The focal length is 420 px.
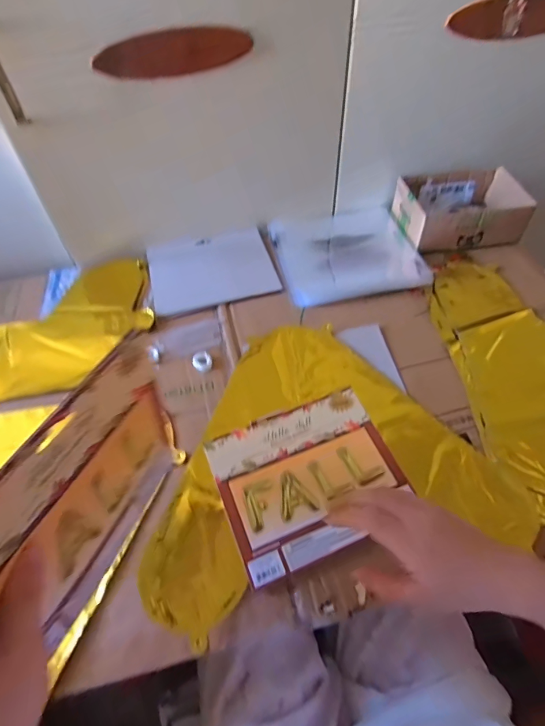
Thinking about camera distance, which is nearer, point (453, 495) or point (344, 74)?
point (453, 495)

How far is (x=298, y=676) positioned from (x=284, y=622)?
0.14 m

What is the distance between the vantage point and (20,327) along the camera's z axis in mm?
618

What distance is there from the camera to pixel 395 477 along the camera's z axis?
460 millimetres

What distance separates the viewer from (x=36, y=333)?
60.7cm

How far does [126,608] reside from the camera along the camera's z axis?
0.40 meters

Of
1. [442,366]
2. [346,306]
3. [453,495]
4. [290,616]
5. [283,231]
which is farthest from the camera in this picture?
[283,231]

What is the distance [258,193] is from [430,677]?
0.71 metres

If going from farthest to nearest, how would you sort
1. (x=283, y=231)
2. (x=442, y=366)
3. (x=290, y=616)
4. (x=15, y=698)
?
(x=283, y=231), (x=442, y=366), (x=290, y=616), (x=15, y=698)

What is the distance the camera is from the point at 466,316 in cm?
62.5

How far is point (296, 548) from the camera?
0.42 m

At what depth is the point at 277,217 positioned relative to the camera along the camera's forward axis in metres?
0.72

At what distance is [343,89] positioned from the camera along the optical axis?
60.4cm

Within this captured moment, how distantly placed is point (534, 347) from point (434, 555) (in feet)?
1.33

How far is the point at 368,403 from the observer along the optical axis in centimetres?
51.6

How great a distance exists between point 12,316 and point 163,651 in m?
0.53

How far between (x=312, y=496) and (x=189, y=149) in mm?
548

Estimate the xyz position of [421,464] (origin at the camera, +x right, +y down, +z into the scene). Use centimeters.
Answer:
(17.0, 11.5, 47.2)

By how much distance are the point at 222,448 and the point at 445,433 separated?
265 millimetres

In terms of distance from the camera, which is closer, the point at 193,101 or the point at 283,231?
the point at 193,101

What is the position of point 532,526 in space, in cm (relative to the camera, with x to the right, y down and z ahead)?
(27.5, 17.3, 43.9)

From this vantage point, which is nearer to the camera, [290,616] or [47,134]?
[290,616]

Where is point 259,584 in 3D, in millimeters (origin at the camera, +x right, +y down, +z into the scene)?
(-13, 214, 402)
